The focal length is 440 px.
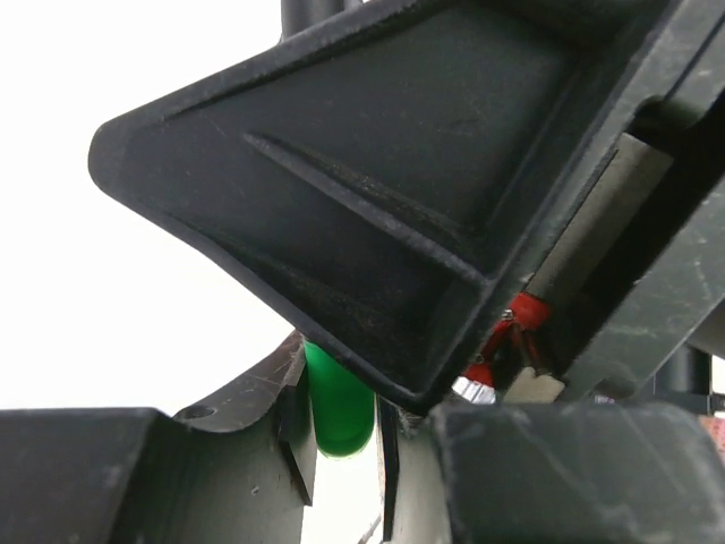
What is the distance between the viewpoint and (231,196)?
77 mm

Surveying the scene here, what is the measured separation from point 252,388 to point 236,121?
49mm

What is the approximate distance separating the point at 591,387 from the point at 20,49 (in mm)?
276

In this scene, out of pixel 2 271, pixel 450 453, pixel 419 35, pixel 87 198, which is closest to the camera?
pixel 450 453

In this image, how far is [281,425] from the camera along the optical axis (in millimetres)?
64

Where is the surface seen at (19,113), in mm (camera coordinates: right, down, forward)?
(-164, -78, 208)

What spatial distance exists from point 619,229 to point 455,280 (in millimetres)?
25

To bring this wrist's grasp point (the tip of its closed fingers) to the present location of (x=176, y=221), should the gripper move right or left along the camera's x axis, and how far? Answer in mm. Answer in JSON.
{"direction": "left", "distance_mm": 29}

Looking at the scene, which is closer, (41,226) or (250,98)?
(250,98)

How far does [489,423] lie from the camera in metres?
0.033

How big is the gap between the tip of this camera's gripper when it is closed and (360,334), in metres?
0.076

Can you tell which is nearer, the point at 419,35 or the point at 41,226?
the point at 419,35

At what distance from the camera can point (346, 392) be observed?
104 millimetres

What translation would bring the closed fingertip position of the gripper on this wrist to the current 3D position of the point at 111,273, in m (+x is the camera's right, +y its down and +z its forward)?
(-0.126, -0.019, 0.078)

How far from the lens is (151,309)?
9.38 inches

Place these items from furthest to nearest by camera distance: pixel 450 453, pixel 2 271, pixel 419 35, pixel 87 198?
pixel 87 198
pixel 2 271
pixel 419 35
pixel 450 453

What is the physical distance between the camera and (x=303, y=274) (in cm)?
7.9

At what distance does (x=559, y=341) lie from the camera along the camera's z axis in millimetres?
69

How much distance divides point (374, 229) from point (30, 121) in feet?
0.734

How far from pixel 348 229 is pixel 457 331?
0.080 ft

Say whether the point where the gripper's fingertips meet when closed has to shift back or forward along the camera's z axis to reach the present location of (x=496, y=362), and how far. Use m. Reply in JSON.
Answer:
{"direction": "back", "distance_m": 0.075}

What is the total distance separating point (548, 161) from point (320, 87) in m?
0.036

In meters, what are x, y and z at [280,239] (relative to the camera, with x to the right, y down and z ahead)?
(-0.015, -0.007, 0.078)

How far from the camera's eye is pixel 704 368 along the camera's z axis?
0.327 m

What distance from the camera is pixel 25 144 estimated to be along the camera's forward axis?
8.24 inches

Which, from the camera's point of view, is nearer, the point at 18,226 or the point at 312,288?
the point at 312,288

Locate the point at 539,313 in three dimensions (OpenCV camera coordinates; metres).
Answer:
(0.029, 0.006, 0.073)
